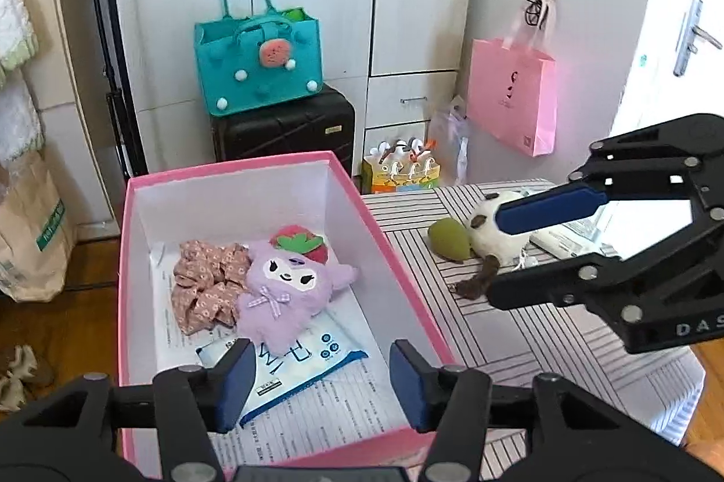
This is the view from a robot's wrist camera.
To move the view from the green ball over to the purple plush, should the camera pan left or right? Left.
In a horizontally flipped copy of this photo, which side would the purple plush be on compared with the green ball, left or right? Right.
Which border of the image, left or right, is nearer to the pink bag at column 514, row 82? Right.
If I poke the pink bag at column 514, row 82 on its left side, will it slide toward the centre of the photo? No.
